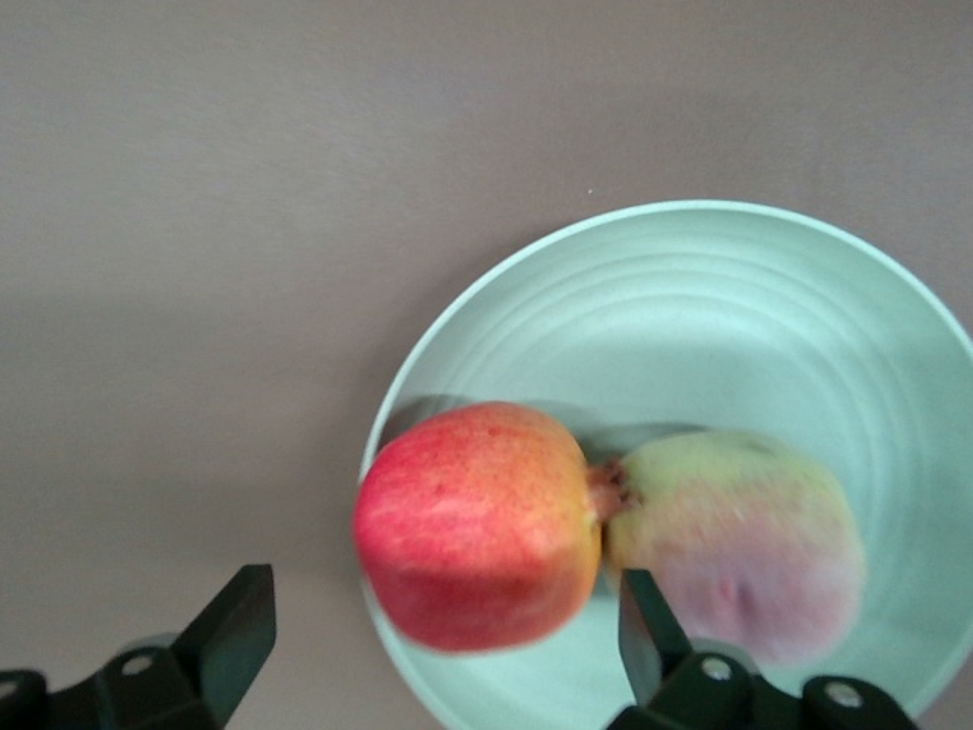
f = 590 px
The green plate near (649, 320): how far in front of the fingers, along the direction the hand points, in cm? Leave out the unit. 6.4
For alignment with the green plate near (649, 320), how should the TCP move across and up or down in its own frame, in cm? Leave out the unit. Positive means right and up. [+7.1, +7.0]
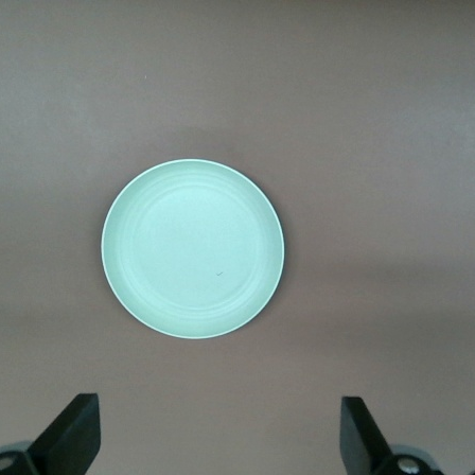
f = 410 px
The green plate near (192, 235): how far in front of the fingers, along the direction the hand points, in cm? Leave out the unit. 37.0
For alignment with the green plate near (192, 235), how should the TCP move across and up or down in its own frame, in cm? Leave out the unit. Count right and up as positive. [-6.0, +4.3]
